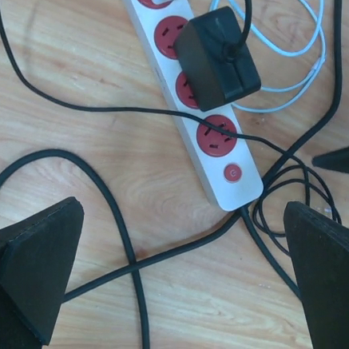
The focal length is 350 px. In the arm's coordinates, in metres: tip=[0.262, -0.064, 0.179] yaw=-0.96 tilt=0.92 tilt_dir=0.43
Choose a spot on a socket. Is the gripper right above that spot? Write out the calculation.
Socket: pixel (216, 135)
Going straight down, the gripper lands at: (142, 184)
Error right in the image ~ 0.058 m
Error up in the image ~ 0.045 m
Image right, in the arm's axes = (cos(yaw), sin(yaw)) = (cos(-0.96), sin(-0.96)) = (0.574, -0.819)
Image up, in the arm's axes = (-sin(yaw), cos(yaw)) = (0.819, 0.574)
Move = error right * image right + error up * image up = 0.058 * (0.574, -0.819) + 0.045 * (0.819, 0.574) = (0.070, -0.022) m
New position = tip + move = (0.262, -0.064) + (0.070, -0.022) = (0.332, -0.086) m
Distance to move = sqrt(0.070**2 + (-0.022)**2) = 0.073 m
Lined up (within 0.02 m)? 0.073 >= 0.02, so no
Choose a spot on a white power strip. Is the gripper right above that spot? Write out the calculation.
White power strip: pixel (215, 180)
Going straight down, the gripper lands at: (142, 184)
Error right in the image ~ 0.059 m
Error up in the image ~ 0.006 m
Image right, in the arm's axes = (cos(yaw), sin(yaw)) = (cos(-0.96), sin(-0.96)) = (0.574, -0.819)
Image up, in the arm's axes = (-sin(yaw), cos(yaw)) = (0.819, 0.574)
Move = error right * image right + error up * image up = 0.059 * (0.574, -0.819) + 0.006 * (0.819, 0.574) = (0.039, -0.045) m
New position = tip + move = (0.262, -0.064) + (0.039, -0.045) = (0.301, -0.109) m
Distance to move = sqrt(0.039**2 + (-0.045)**2) = 0.060 m
Lined up (within 0.02 m)? 0.060 >= 0.02, so no
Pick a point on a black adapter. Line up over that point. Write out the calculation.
Black adapter: pixel (216, 57)
Going straight down, the gripper lands at: (142, 184)
Error right in the image ~ 0.036 m
Error up in the image ~ 0.090 m
Image right, in the arm's axes = (cos(yaw), sin(yaw)) = (cos(-0.96), sin(-0.96)) = (0.574, -0.819)
Image up, in the arm's axes = (-sin(yaw), cos(yaw)) = (0.819, 0.574)
Move = error right * image right + error up * image up = 0.036 * (0.574, -0.819) + 0.090 * (0.819, 0.574) = (0.094, 0.022) m
New position = tip + move = (0.262, -0.064) + (0.094, 0.022) = (0.356, -0.042) m
Distance to move = sqrt(0.094**2 + 0.022**2) = 0.097 m
Already lined up (within 0.02 m)? 0.097 >= 0.02, so no
